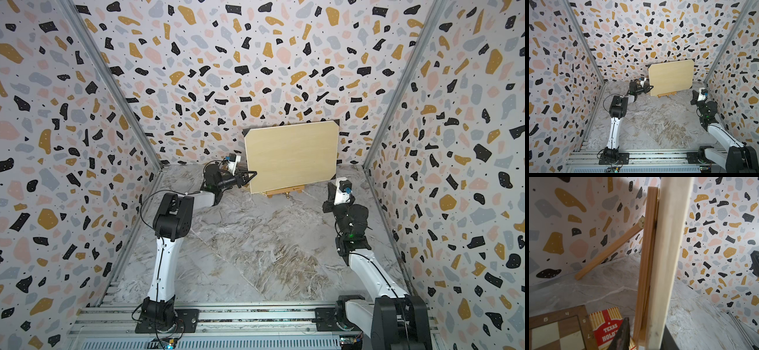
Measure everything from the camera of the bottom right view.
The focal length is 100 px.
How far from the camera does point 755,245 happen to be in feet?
1.714

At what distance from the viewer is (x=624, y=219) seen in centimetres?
40.0

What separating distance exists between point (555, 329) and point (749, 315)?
0.940m

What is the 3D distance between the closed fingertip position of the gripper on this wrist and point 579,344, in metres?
0.117

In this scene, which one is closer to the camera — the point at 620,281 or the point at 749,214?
the point at 620,281

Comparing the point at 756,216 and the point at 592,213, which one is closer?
the point at 592,213

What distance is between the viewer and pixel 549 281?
23.7 cm

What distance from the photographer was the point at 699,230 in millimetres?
603

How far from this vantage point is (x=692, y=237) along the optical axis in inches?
24.57

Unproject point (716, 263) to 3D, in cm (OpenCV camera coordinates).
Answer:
(45.4, 0.3, 60.2)

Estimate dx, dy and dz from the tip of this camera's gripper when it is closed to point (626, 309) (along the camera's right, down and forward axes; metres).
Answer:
(-0.048, 0.063, 0.164)

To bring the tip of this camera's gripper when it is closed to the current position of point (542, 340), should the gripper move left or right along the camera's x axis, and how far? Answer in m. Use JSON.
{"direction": "left", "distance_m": 0.132}

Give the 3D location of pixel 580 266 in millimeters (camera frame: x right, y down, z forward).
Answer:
(-206, 8, 312)

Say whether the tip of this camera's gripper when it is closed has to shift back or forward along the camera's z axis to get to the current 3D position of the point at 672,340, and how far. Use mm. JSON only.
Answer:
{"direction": "back", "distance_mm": 29}

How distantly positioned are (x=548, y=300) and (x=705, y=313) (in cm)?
57.5

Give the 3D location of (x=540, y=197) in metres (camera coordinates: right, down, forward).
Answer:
(-0.169, -0.101, 0.163)

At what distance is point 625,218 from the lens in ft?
1.336

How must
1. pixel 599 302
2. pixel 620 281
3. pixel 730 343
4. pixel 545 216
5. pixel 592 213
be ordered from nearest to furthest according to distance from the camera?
pixel 545 216
pixel 599 302
pixel 592 213
pixel 620 281
pixel 730 343

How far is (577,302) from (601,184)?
0.264 metres

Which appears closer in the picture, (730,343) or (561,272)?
(561,272)

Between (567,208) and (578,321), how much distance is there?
0.682 ft

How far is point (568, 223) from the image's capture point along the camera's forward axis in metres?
0.221

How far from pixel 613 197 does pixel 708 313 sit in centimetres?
61.1

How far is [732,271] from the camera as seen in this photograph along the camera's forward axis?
0.579 meters

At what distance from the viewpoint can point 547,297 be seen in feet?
0.636

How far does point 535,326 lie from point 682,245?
2.265 ft

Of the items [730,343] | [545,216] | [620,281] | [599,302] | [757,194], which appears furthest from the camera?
[757,194]
